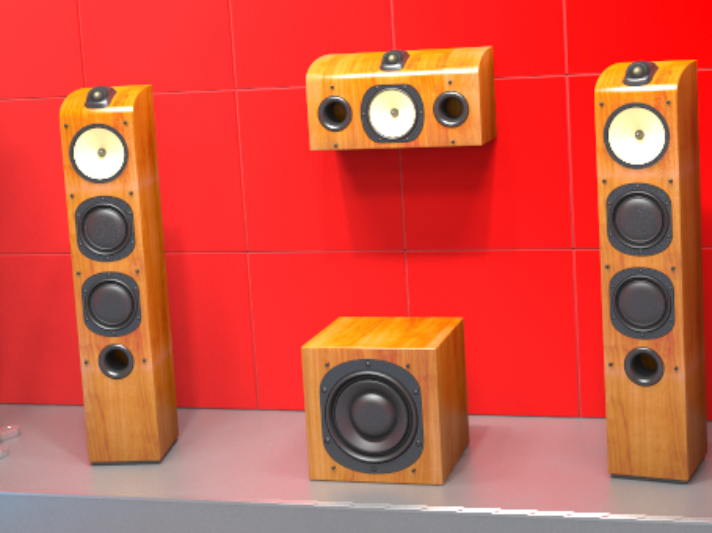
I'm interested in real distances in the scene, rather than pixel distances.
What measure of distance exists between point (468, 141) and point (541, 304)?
57 centimetres

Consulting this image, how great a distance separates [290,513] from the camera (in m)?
3.52

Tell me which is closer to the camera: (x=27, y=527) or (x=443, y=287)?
(x=27, y=527)

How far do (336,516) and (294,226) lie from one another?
1049mm

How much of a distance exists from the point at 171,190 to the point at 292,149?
420 millimetres

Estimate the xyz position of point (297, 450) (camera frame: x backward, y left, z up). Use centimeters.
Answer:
(-394, 17, -52)

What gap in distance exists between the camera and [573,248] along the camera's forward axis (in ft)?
13.1

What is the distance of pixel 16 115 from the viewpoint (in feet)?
14.5

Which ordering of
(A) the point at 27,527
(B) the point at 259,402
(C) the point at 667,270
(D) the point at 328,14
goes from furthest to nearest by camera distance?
(B) the point at 259,402, (D) the point at 328,14, (A) the point at 27,527, (C) the point at 667,270

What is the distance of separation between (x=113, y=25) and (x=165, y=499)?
151cm

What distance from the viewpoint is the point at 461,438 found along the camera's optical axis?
3811 mm

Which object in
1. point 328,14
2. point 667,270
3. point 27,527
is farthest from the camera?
point 328,14

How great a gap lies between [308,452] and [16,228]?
4.59ft

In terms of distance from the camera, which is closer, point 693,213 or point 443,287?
point 693,213

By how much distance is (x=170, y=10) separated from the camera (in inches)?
165

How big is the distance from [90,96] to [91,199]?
11.0 inches

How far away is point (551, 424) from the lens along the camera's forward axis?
404 centimetres

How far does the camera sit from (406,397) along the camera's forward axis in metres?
3.56

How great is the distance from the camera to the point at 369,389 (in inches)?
142

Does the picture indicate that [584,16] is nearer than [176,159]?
Yes

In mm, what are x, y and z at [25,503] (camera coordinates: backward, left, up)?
(-3732, 876, -629)

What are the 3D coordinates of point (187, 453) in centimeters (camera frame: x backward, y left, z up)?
(-398, 48, -53)

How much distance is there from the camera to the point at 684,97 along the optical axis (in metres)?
3.38
